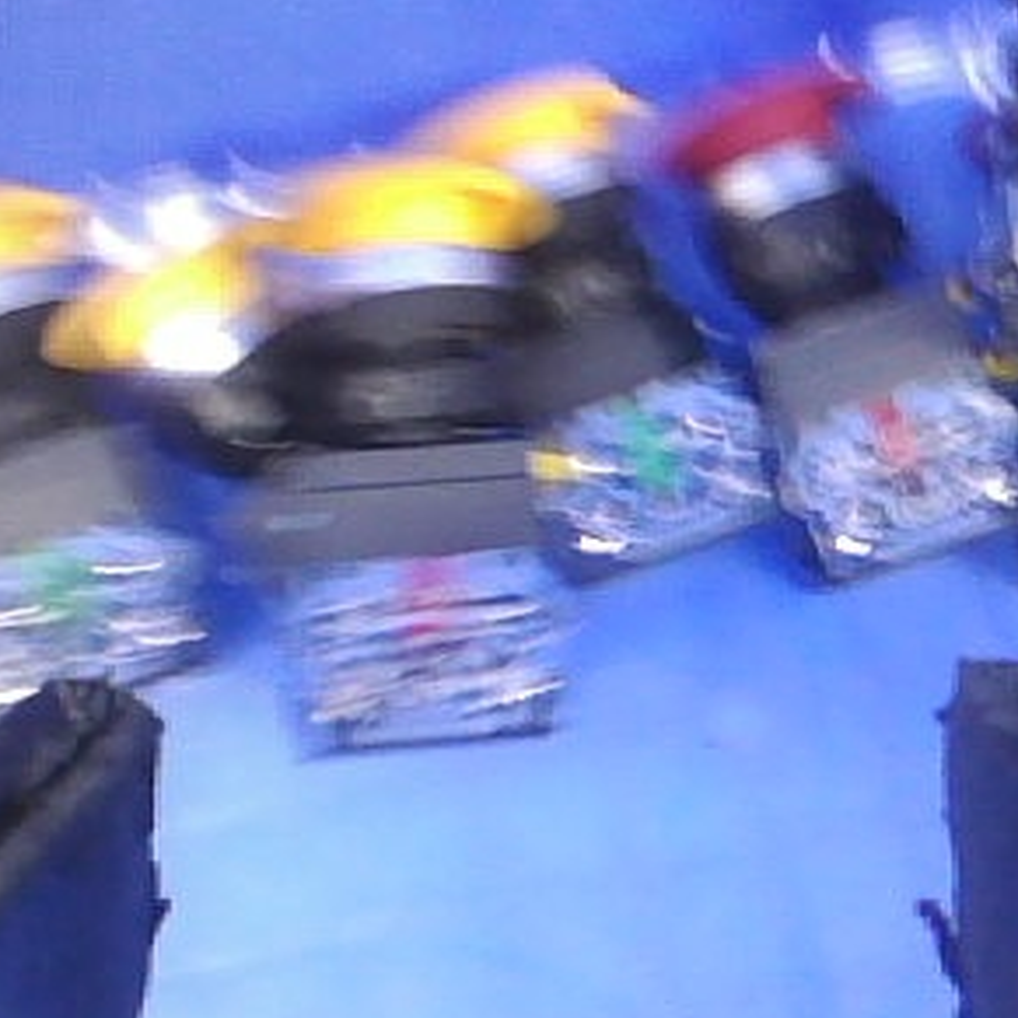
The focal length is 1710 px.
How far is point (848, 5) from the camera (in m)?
0.294
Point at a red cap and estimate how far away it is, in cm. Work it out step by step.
Location: (792, 103)
Edges: (664, 144), (870, 89)
Size in pixels = sqrt((870 - 664)**2 + (144 - 89)**2) = 213 px
Real size ~ 3.2 cm
Depth = focal length * real size / size in pixels = 1710 * 3.2 / 213 = 25.7 cm
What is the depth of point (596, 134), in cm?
25.6
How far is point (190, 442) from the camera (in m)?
0.250
